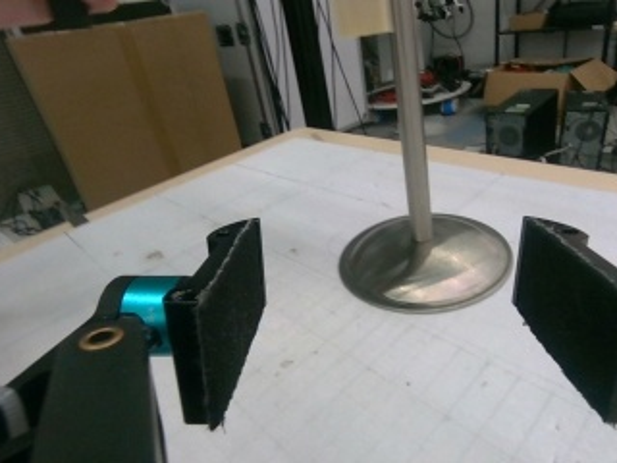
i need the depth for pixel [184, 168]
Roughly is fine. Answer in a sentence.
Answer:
From the lens, pixel [184, 168] is about 209 cm away.
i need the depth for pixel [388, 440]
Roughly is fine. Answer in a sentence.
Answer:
From the lens, pixel [388, 440] is about 22 cm away.
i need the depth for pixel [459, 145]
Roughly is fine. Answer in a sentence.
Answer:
From the lens, pixel [459, 145] is about 248 cm away.
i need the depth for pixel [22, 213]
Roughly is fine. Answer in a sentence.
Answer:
From the lens, pixel [22, 213] is about 204 cm away.
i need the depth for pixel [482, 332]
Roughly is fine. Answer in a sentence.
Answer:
From the lens, pixel [482, 332] is about 27 cm away.
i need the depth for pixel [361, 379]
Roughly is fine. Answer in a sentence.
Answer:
From the lens, pixel [361, 379] is about 26 cm away.
